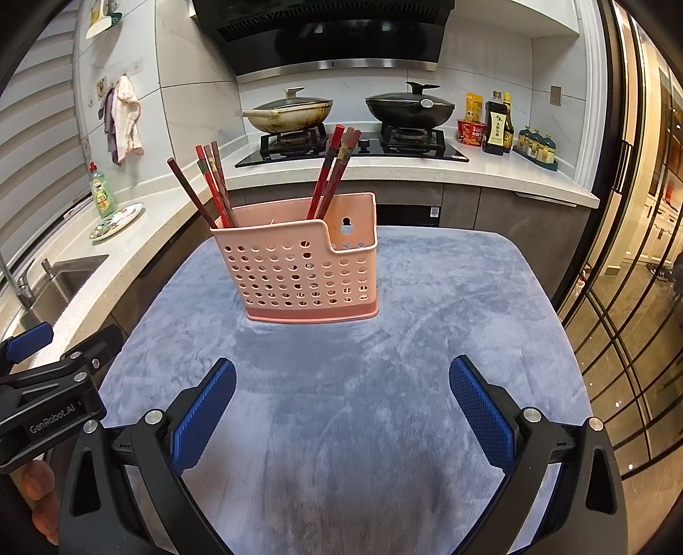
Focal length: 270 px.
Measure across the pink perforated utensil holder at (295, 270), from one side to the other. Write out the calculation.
Real size ≈ 15.8 cm
Opposite edges: (292, 199), (302, 322)
Size in the image = √((302 − 292)² + (322 − 199)²) = 123 px
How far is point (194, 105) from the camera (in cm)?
66.5
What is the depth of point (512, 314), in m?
0.32
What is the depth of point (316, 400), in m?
0.26
